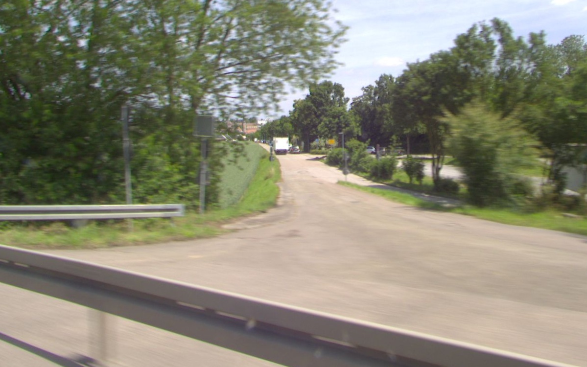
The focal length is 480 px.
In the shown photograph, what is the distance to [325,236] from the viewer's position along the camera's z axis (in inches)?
459

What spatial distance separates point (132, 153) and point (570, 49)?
75426 millimetres

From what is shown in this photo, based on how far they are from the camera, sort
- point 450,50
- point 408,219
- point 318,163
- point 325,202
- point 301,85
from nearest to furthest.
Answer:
point 408,219 → point 301,85 → point 325,202 → point 450,50 → point 318,163

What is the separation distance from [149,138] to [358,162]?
4032cm

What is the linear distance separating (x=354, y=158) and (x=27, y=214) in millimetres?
44951

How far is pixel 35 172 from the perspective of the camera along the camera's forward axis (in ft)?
41.7

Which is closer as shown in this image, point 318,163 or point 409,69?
point 409,69

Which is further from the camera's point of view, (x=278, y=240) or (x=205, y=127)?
(x=205, y=127)

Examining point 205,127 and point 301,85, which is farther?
point 301,85

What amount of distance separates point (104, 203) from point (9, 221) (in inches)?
85.2

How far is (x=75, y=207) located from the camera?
447 inches

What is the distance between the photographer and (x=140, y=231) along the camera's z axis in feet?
39.3

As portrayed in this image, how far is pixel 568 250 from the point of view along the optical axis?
997cm

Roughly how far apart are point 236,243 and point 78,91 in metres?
5.62

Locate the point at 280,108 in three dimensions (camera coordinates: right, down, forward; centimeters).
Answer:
(-50, -295, 1967)

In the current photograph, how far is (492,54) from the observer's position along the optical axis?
90.7 feet

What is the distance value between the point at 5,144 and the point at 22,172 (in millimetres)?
805

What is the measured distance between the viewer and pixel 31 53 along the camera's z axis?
37.9 feet

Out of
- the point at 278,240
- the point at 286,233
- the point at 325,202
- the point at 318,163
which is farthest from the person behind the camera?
the point at 318,163

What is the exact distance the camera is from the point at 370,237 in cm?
1121

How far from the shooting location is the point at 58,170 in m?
13.7

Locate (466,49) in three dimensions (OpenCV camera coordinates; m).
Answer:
(10.83, -8.06, 29.03)

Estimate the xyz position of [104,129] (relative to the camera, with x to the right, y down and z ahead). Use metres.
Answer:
(-5.45, -1.51, 14.20)
